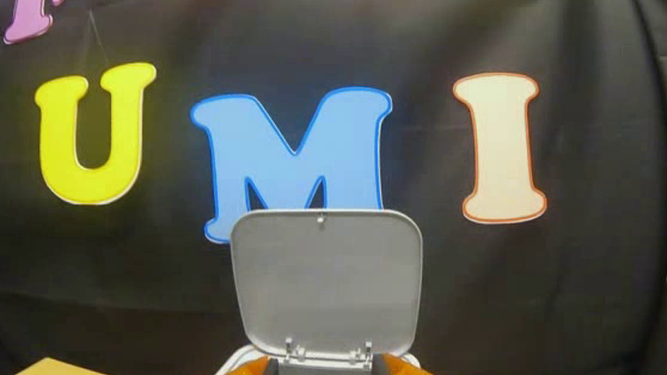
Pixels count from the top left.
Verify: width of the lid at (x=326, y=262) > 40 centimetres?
nope

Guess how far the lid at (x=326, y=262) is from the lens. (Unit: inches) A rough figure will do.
That's 15 inches.

